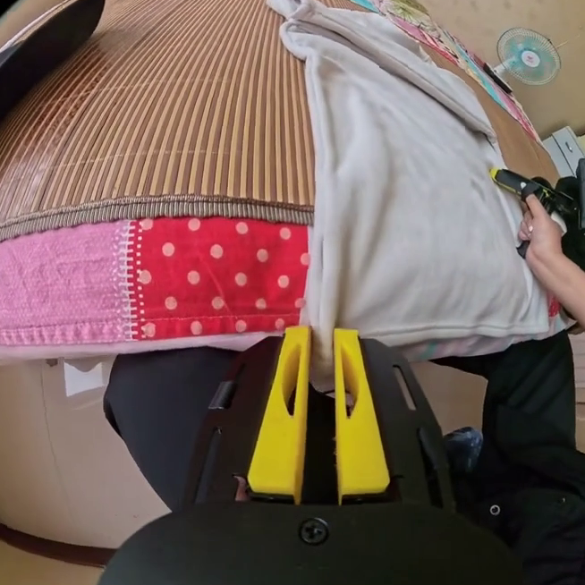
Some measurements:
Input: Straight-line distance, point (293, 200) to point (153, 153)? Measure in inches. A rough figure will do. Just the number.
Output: 4
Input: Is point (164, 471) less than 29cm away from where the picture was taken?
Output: Yes
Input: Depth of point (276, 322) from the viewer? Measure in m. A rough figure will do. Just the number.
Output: 0.19
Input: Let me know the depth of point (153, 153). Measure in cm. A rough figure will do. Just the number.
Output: 16
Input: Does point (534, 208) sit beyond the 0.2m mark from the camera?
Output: Yes
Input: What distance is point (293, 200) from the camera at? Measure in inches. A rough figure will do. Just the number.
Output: 7
